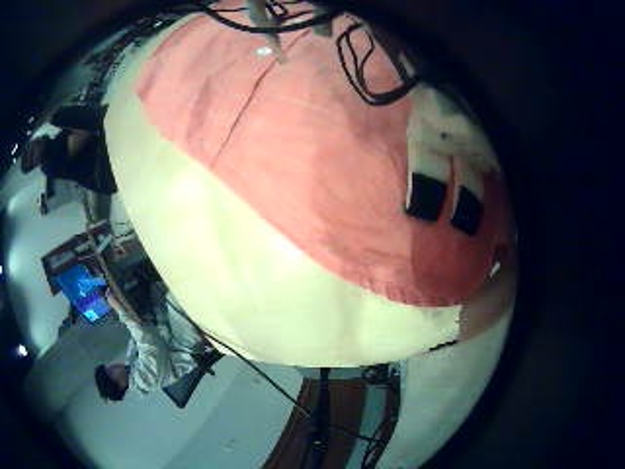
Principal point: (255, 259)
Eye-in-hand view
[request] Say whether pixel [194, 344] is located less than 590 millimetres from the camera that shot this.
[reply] No.
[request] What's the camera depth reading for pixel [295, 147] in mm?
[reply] 83 millimetres.
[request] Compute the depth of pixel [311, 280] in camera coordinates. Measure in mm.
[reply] 127 millimetres.
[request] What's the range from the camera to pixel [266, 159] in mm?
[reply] 96 millimetres.
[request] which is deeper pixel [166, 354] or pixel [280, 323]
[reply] Pixel [166, 354].
